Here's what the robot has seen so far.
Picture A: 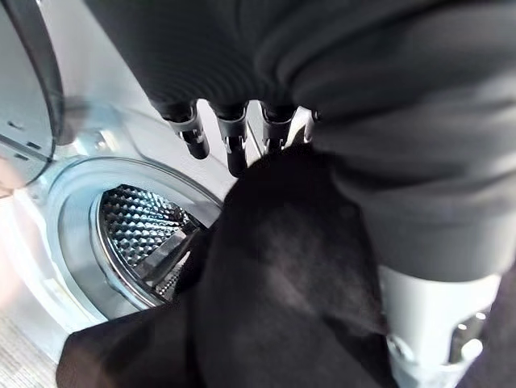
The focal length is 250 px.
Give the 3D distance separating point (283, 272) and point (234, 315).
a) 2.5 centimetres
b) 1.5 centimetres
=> a
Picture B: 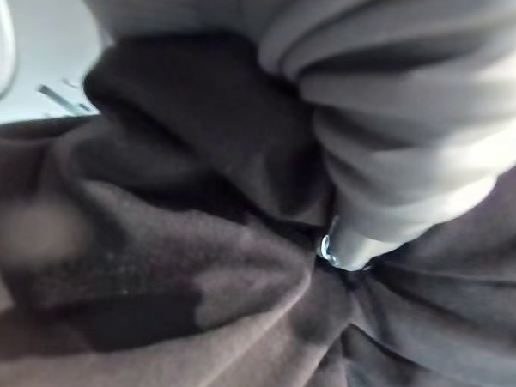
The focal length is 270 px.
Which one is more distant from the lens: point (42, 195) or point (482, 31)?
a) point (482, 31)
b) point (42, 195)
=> b
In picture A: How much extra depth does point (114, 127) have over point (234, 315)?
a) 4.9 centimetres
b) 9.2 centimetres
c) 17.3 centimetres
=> c
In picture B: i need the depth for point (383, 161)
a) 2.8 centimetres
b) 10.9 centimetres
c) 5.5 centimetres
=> c
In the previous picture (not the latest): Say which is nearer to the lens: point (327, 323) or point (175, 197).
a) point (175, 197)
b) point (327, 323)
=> b
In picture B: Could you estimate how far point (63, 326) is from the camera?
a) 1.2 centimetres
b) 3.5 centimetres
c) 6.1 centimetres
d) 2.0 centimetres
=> c
